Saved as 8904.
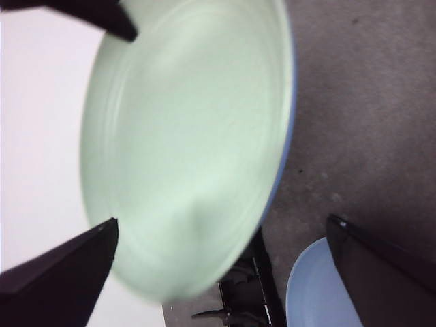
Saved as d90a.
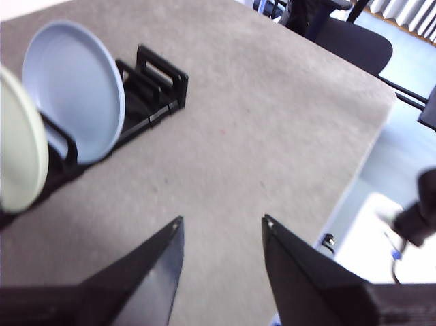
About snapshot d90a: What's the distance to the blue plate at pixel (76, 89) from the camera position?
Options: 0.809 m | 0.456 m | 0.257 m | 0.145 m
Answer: 0.456 m
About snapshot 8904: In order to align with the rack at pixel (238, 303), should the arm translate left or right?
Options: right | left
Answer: right
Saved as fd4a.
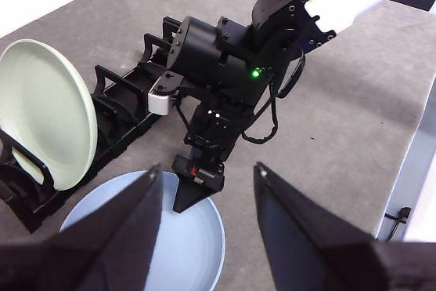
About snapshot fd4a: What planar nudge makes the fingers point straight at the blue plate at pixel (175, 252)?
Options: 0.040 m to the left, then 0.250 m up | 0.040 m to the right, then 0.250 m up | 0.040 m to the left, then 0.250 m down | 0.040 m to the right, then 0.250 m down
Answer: 0.040 m to the left, then 0.250 m down
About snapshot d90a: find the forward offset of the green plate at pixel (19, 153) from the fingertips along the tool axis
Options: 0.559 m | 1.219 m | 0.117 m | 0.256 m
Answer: 0.256 m
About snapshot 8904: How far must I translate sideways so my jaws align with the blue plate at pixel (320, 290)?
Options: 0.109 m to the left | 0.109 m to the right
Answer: 0.109 m to the right
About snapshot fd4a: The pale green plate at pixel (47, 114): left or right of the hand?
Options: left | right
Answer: left
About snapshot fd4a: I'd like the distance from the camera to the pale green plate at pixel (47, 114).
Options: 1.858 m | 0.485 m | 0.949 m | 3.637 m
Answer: 0.485 m
